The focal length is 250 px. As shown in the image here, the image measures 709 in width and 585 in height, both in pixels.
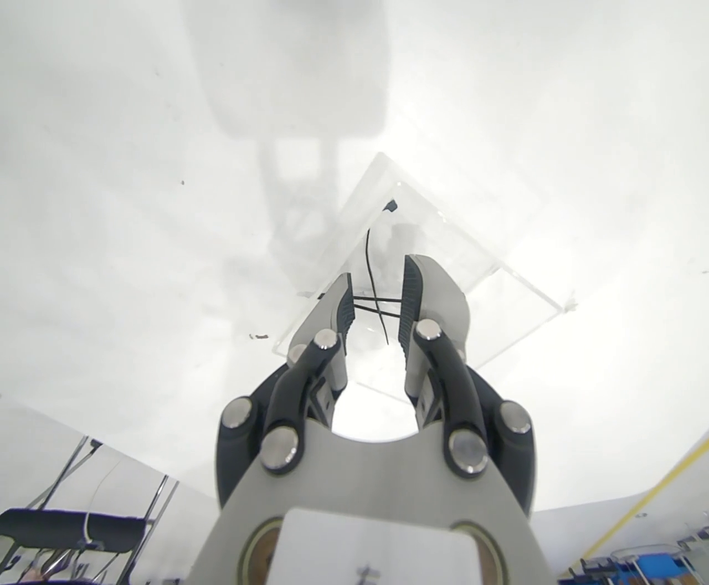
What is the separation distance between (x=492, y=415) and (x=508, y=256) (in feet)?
0.322

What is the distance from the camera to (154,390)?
0.194 metres

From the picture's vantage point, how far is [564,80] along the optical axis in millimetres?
98

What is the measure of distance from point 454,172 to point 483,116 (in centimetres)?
2.3

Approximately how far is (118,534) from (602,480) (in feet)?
5.686

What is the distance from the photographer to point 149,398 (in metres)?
0.199

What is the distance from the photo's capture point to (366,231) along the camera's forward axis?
129 millimetres

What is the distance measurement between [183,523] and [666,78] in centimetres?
325.6

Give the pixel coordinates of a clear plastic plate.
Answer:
[499, 288]

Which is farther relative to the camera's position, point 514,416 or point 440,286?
point 440,286

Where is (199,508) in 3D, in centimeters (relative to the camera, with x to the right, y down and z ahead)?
(-137.6, 183.3, 193.0)

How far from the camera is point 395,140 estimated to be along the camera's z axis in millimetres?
106

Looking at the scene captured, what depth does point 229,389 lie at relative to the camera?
198mm

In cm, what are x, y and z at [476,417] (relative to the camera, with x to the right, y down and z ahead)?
(2.6, 3.7, 6.3)

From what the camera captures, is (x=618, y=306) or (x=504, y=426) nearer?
(x=504, y=426)

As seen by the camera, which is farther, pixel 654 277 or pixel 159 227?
pixel 654 277

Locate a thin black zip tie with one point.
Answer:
[368,261]

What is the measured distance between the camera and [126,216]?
0.119 metres

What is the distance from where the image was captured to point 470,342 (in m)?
0.178
